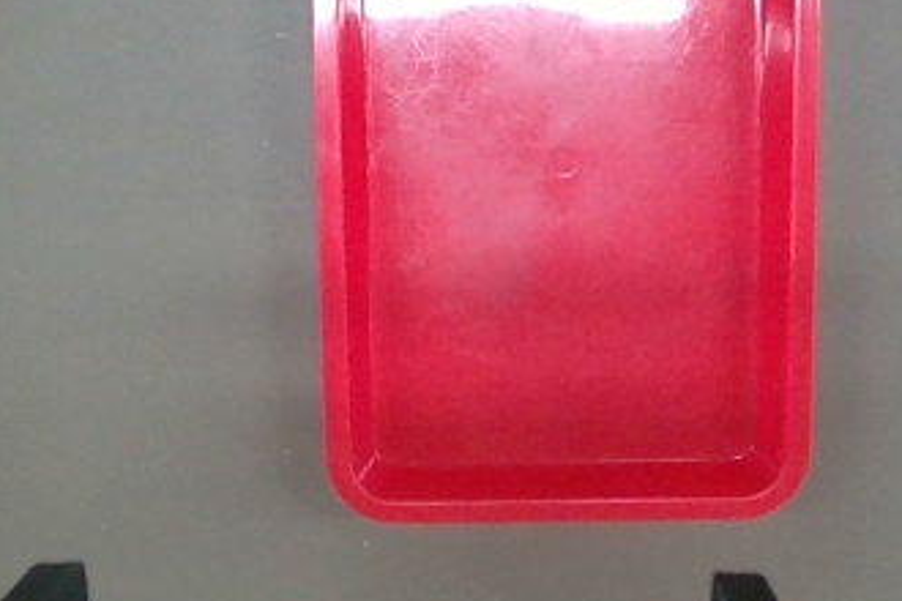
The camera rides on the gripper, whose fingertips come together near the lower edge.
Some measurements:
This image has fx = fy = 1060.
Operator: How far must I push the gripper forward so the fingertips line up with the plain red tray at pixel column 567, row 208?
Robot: approximately 43 centimeters
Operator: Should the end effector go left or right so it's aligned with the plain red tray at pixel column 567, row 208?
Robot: right
